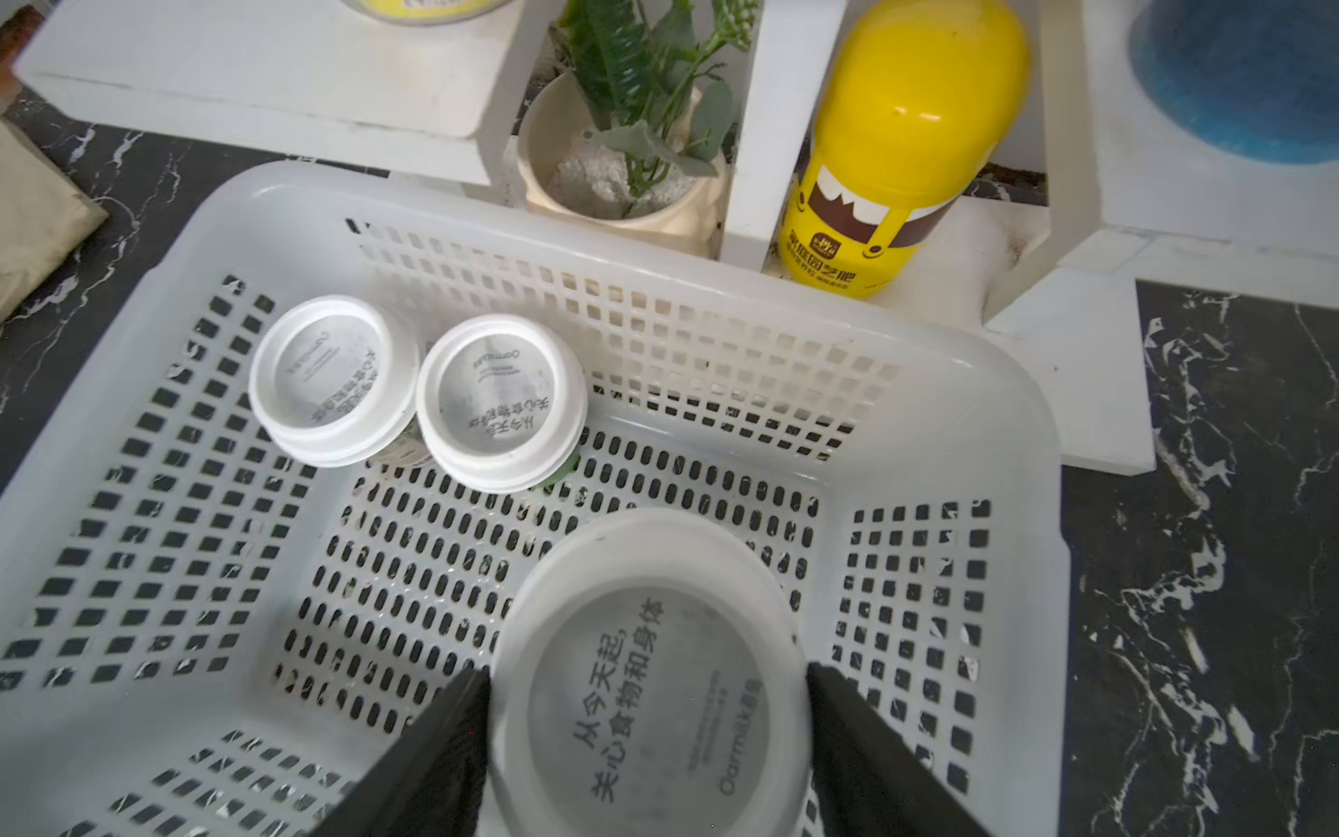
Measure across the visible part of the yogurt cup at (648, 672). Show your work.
Physical size ≈ 5.8 cm
Endpoints: (492, 672), (806, 672)
Size in pixels = 806 − 492 = 314 px
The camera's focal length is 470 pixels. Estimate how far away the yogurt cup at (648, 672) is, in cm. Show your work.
Depth = focal length × physical size ÷ size in pixels = 470 × 5.8 ÷ 314 = 8.7 cm
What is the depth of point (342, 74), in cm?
13.9
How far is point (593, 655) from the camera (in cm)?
8.5
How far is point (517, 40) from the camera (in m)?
0.144
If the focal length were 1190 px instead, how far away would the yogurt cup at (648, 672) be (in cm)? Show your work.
Depth = focal length × physical size ÷ size in pixels = 1190 × 5.8 ÷ 314 = 22.0 cm
